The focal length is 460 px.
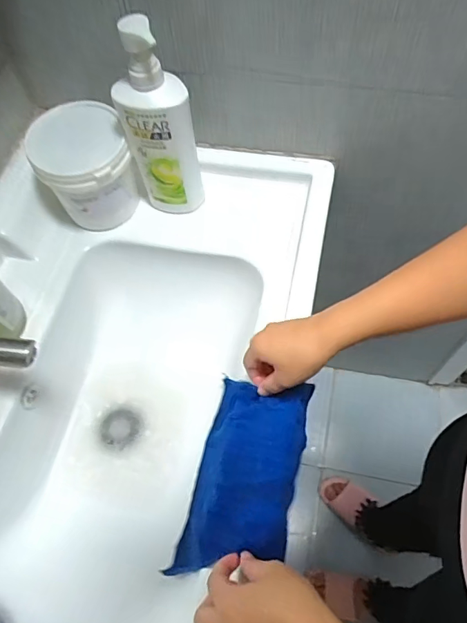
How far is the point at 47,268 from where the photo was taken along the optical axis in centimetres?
65.0

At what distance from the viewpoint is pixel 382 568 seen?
3.481ft

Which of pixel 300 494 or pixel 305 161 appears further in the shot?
pixel 300 494

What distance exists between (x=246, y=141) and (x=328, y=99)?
0.433 feet

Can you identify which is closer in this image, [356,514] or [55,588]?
[55,588]

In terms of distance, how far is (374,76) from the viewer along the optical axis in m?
0.537

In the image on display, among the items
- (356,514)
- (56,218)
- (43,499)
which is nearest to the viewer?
(43,499)

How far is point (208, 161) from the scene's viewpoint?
67.3 centimetres

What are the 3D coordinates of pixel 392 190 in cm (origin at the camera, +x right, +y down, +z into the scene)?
(23.4, -17.8, 66.9)

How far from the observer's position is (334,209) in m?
0.718

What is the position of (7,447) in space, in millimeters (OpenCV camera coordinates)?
(-290, 175, 591)

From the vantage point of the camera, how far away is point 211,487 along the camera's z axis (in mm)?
512

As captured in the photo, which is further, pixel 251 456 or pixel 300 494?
pixel 300 494

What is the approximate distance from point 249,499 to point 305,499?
792 mm

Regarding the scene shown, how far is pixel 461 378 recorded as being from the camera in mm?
1272

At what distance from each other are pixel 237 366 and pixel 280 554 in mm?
307

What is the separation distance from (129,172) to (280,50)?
240mm

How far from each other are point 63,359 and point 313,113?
1.565 ft

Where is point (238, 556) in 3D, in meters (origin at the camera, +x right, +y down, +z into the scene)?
(0.005, 0.225, 0.414)

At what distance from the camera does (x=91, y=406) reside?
0.663 metres

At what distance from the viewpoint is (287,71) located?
0.553m

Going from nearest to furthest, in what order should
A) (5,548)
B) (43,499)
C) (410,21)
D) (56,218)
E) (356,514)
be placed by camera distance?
(410,21), (5,548), (43,499), (56,218), (356,514)

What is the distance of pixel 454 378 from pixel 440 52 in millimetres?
1002
